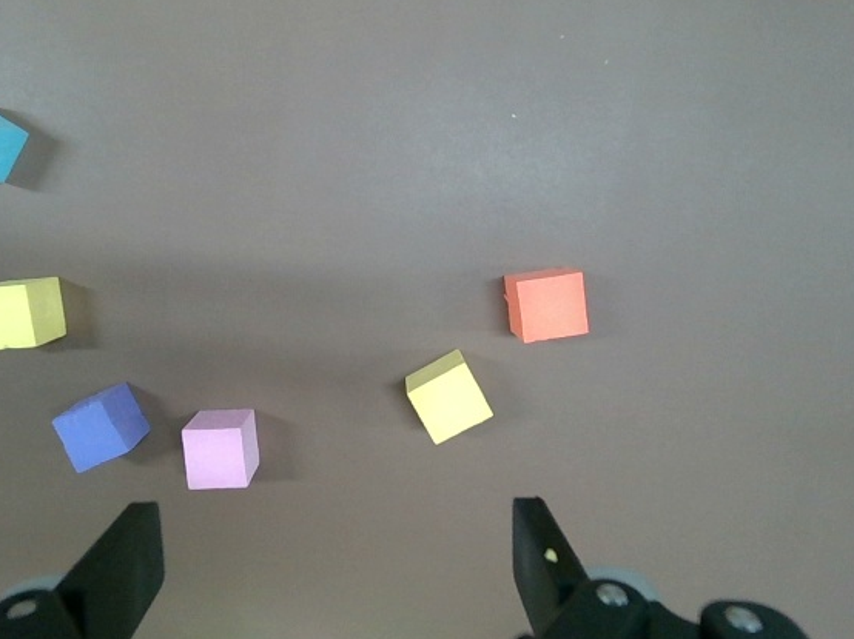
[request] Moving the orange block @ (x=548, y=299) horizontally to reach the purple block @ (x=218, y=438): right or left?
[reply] Left
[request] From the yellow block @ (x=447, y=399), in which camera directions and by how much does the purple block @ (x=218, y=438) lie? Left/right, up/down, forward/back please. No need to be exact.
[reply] 9 inches left / 2 inches down / 0 inches forward
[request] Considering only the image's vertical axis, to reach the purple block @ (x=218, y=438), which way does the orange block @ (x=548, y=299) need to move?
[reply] Down
